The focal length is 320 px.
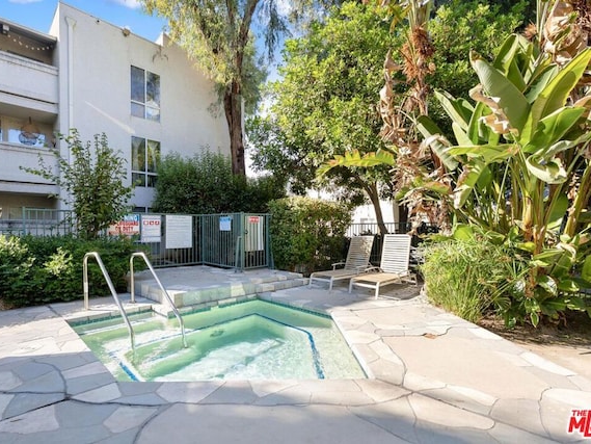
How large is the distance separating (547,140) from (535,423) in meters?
3.27

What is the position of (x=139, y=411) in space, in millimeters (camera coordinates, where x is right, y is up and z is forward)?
(-1258, -1523, 2544)

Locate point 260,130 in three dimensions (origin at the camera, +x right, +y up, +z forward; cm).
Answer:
(-132, 339, 1184)

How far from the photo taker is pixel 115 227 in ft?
27.0

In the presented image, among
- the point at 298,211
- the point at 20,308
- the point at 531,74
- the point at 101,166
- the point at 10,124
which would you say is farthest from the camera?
the point at 10,124

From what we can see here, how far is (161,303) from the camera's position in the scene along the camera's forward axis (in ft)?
20.8

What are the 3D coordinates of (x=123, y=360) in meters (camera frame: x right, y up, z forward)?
(-2.28, -1.82, 4.16)

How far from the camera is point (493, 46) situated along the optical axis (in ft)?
25.8

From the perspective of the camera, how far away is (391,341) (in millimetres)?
4171

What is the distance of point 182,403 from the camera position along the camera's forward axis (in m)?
2.66

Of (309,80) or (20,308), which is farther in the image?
(309,80)

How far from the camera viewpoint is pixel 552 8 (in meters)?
4.34

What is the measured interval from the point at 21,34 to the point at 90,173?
29.3 feet

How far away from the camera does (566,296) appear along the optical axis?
4865 mm

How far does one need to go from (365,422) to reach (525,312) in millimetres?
3951

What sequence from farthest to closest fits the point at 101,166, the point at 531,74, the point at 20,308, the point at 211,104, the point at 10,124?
1. the point at 211,104
2. the point at 10,124
3. the point at 101,166
4. the point at 20,308
5. the point at 531,74

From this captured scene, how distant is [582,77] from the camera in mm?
4337

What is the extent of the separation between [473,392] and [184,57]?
16.7m

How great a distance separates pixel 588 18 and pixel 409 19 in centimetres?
259

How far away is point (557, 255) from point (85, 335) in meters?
7.04

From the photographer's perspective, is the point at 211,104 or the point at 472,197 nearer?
the point at 472,197

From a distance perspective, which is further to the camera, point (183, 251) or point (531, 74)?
point (183, 251)

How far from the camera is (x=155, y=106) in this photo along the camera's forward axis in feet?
46.1
